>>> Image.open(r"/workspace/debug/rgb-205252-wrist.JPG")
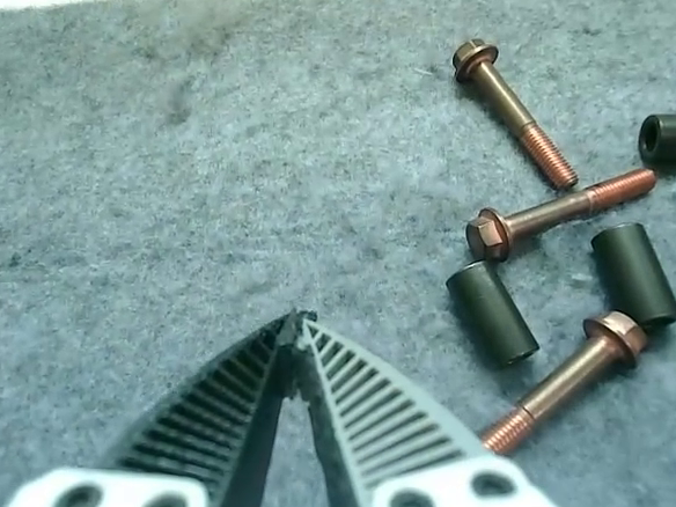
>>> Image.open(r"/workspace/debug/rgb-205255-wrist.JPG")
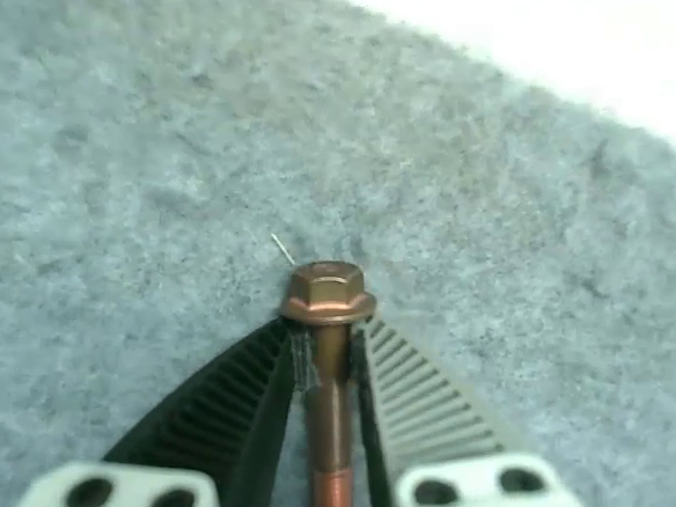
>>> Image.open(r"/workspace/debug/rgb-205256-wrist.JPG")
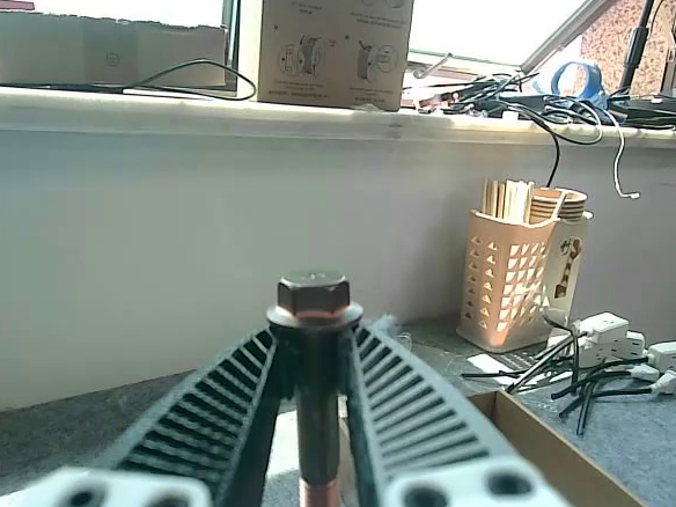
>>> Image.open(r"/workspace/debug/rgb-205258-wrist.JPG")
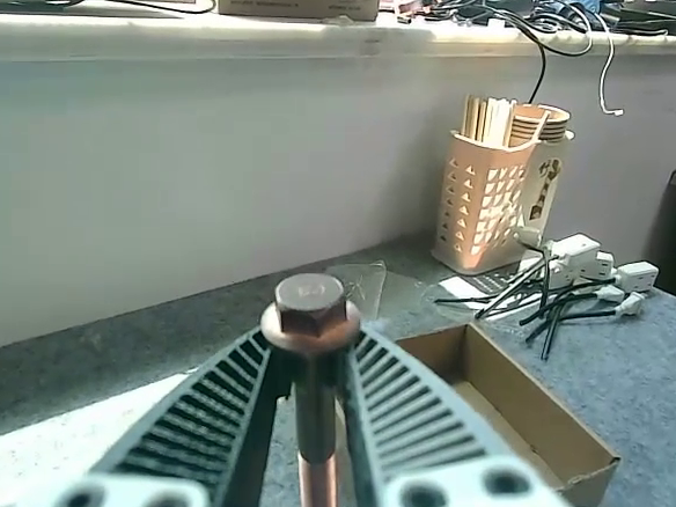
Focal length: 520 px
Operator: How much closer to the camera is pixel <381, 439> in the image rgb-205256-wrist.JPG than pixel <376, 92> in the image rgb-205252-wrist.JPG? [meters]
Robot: 0.148
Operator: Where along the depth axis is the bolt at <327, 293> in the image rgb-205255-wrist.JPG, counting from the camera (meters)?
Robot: 0.109
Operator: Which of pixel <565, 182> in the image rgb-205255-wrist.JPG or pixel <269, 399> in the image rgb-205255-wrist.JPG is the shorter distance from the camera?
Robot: pixel <269, 399> in the image rgb-205255-wrist.JPG
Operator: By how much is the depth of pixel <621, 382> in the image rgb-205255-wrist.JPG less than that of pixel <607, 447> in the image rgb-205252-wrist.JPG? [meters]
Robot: 0.027
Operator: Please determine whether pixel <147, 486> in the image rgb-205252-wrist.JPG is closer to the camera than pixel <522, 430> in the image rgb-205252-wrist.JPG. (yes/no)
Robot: yes
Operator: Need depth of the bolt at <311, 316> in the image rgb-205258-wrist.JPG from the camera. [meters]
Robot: 0.114
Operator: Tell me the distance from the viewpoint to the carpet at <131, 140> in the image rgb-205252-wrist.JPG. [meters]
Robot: 0.239
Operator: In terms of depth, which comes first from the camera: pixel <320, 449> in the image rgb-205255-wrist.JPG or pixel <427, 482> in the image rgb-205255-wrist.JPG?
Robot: pixel <427, 482> in the image rgb-205255-wrist.JPG
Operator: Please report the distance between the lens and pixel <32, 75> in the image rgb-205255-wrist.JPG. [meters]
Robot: 0.109
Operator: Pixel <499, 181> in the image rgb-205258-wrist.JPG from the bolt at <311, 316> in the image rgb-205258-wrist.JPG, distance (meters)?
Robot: 0.554
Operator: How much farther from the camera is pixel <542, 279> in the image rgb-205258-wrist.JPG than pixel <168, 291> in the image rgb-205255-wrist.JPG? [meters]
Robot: 0.515
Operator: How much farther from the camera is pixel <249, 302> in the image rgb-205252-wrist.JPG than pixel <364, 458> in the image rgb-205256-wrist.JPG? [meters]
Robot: 0.112
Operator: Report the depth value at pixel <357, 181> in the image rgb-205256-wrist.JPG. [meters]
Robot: 0.592
